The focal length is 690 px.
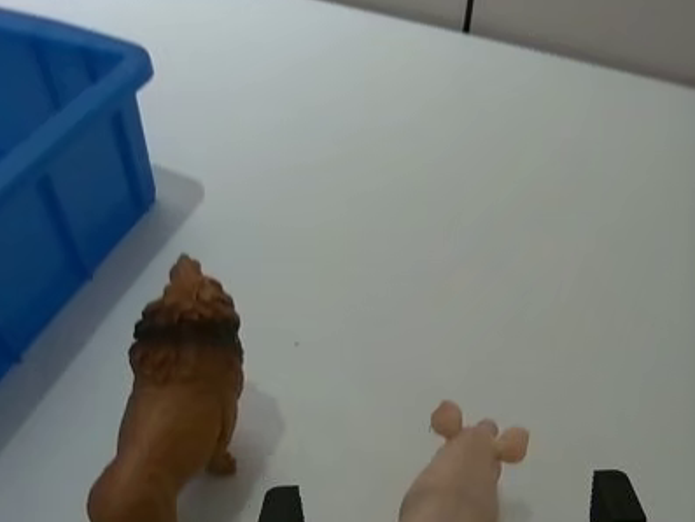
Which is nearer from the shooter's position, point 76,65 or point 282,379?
point 282,379

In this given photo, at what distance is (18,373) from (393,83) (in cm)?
26.4

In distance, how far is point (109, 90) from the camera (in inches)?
11.00

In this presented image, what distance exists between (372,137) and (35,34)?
6.46 inches

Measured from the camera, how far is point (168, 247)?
1.056 feet

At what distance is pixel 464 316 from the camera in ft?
0.969

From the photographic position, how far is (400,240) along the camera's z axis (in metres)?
0.329

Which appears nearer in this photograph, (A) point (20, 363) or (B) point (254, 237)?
(A) point (20, 363)

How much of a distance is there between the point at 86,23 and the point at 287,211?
0.217 meters

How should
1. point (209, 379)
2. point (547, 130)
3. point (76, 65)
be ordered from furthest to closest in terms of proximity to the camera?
point (547, 130), point (76, 65), point (209, 379)

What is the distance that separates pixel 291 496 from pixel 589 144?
296 mm

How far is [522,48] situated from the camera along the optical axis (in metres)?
0.460

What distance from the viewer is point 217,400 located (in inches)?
8.26

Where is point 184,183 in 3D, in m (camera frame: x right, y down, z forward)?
(-0.079, -0.038, 0.356)

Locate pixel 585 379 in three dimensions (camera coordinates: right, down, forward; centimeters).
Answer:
(9.7, 4.8, 27.1)

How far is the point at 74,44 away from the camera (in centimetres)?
30.3

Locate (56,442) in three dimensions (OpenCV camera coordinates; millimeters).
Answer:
(-101, 64, 249)

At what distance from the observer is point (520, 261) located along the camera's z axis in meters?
0.320

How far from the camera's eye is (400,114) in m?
0.403

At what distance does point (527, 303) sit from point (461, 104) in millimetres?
158

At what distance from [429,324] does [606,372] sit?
7.6cm

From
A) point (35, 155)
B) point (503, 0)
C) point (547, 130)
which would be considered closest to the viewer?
point (35, 155)
